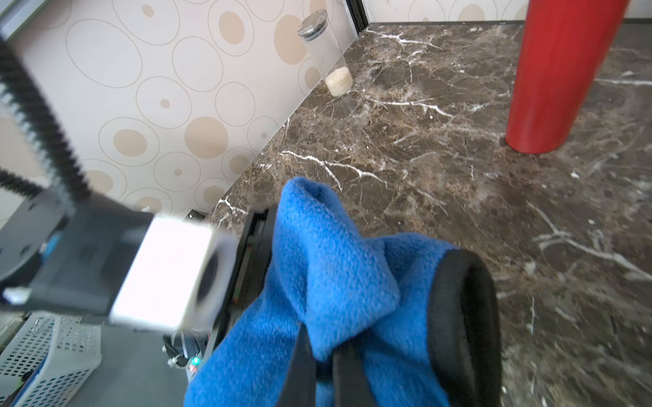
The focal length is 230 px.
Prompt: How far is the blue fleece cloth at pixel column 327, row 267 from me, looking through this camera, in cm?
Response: 7.4

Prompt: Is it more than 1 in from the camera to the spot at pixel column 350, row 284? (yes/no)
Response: yes

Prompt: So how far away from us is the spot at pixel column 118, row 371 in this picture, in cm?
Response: 50.0

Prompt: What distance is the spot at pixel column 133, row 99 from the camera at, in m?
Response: 0.481

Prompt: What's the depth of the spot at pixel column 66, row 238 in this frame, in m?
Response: 0.069

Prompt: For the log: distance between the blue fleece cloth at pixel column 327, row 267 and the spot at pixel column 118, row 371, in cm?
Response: 70.5

